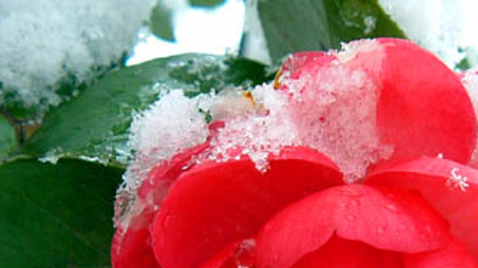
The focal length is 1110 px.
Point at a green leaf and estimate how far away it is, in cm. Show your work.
Location: (131, 96)
Endpoints: (25, 151), (257, 62)
Size in pixels = √((257 − 25)² + (151 − 62)²) = 248 px
Real size ≈ 4.2 cm
Distance = focal length × real size ÷ size in pixels = 1110 × 4.2 ÷ 248 = 18.8 cm
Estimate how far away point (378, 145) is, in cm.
17.2
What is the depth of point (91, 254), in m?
0.195
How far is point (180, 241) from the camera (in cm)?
16.3
